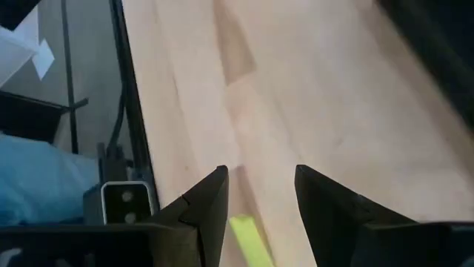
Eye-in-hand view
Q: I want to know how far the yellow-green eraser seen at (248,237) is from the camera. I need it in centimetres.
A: 17.5
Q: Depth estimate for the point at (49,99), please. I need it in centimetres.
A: 204.7
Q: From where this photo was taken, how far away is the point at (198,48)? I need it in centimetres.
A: 23.5
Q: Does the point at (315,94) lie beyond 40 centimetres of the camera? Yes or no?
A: No.
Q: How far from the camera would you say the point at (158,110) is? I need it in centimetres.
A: 24.6
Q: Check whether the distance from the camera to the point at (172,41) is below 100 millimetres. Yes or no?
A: No.
